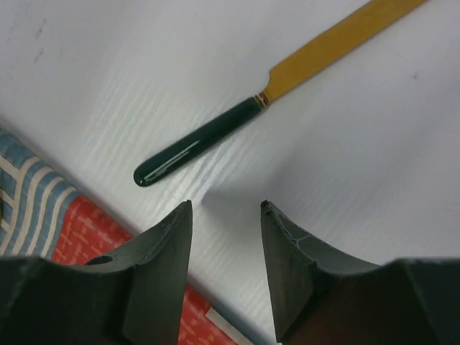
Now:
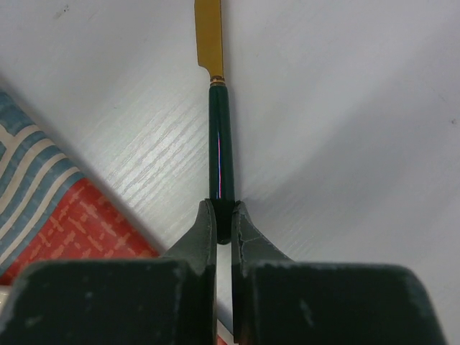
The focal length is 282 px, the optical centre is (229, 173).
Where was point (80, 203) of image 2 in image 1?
[78, 217]
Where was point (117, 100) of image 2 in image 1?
[94, 122]
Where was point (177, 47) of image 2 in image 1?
[133, 63]
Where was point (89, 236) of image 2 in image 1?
[92, 246]
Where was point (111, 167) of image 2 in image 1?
[103, 182]
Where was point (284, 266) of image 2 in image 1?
on the gripper
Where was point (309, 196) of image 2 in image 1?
[279, 180]
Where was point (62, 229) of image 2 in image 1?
[71, 243]
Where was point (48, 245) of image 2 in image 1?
[64, 258]
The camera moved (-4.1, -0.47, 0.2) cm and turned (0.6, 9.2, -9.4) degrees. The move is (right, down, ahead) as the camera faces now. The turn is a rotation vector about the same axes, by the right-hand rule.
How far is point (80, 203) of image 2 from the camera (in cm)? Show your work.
In image 1: (78, 217)
Lens distortion: small
Corrected for the turn = (78, 217) rotated by (-0.6, -9.2, 9.4) degrees = (7, 193)
Shift in x = 7 − 80 = -73 px
Pixels from centre = 7 − 229 = -222 px
Depth = (focal length × move right − pixels from centre × move ahead) / shift = (282 × (-4.1) − (-222) × 0.2) / (-73) = (-1156.2 − (-44.4)) / (-73) = -1111.8 / (-73) = 15.2 cm
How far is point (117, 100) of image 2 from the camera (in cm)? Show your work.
In image 1: (94, 122)
Lens distortion: small
Corrected for the turn = (94, 122) rotated by (-0.6, -9.2, 9.4) degrees = (45, 93)
Shift in x = 45 − 117 = -72 px
Pixels from centre = 45 − 229 = -184 px
Depth = (focal length × move right − pixels from centre × move ahead) / shift = (282 × (-4.1) − (-184) × 0.2) / (-72) = (-1156.2 − (-36.8)) / (-72) = -1119.4 / (-72) = 15.5 cm
